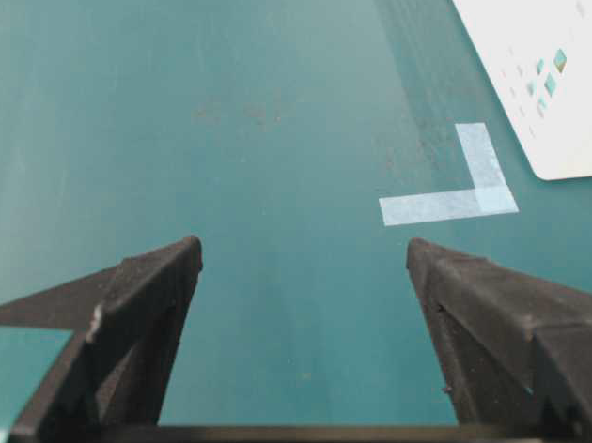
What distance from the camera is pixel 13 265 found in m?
0.292

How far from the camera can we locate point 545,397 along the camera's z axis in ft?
0.305

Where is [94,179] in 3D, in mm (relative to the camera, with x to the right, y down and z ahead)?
(-107, -22, 324)

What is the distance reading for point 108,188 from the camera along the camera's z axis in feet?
1.054

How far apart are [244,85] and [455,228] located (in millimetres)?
152

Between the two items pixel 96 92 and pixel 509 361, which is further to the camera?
pixel 96 92

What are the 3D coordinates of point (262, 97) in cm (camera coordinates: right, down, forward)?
(-2.0, -7.4, 36.5)

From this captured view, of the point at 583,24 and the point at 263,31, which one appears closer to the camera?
the point at 583,24

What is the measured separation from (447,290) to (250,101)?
253 mm

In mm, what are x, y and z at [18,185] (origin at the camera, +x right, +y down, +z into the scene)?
(-146, -19, 320)

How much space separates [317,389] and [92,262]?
0.124 m

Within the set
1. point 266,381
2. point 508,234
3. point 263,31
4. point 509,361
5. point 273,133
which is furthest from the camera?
point 263,31

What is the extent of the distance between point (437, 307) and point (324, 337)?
142 mm

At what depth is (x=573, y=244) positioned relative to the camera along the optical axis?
1.029ft

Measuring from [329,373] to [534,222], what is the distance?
0.139 m

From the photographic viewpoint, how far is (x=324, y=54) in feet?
1.278

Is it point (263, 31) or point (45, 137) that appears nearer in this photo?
point (45, 137)

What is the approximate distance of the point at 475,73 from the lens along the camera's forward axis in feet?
1.264

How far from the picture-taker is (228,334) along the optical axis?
0.907ft

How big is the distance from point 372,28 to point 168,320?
321 mm

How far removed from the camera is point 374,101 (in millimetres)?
367

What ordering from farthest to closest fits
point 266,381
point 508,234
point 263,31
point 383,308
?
point 263,31, point 508,234, point 383,308, point 266,381

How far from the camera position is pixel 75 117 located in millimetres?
349
